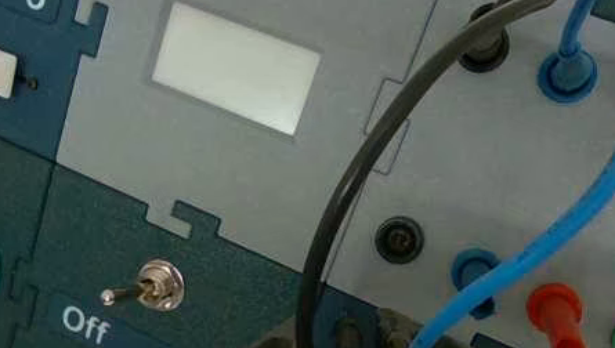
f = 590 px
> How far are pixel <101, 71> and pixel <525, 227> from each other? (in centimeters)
I'd say 13.5 cm.
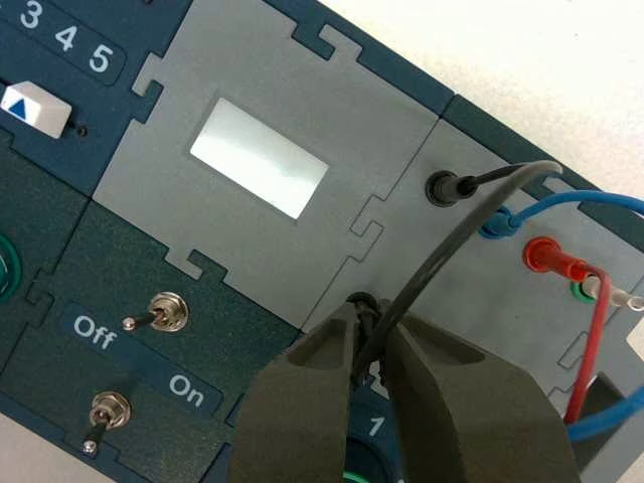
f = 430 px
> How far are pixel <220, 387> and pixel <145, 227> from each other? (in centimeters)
I'd say 7.3 cm.
